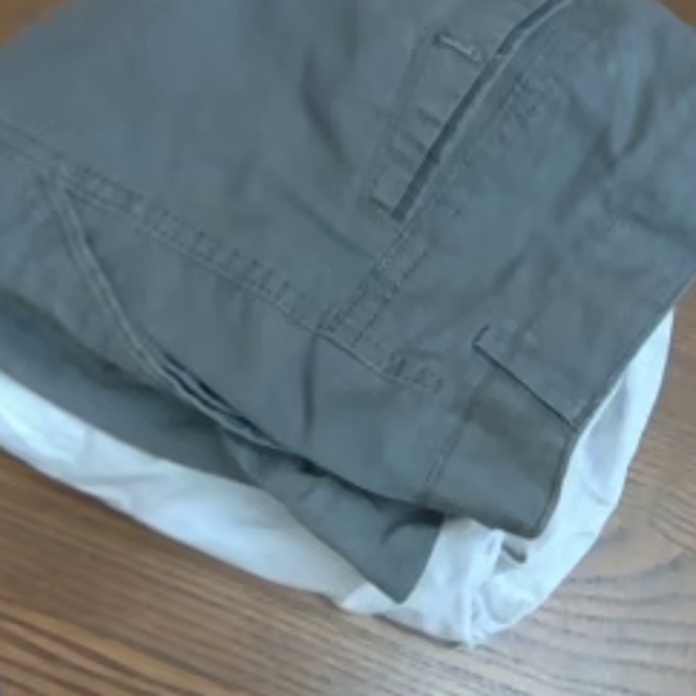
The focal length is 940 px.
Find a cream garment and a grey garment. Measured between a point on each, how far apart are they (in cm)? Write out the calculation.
Cream garment: at (496, 573), depth ≈ 36.9 cm
Grey garment: at (312, 211), depth ≈ 31.3 cm
Offset across the image ≈ 14.9 cm
Depth offset = 36.9 − 31.3 = 5.6 cm
Straight-line distance = √(offset across the image² + depth offset²) = √(14.9² + 5.6²) = 15.9 cm
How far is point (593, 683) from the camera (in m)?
0.38
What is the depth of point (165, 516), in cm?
34.2
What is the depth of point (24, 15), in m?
0.44
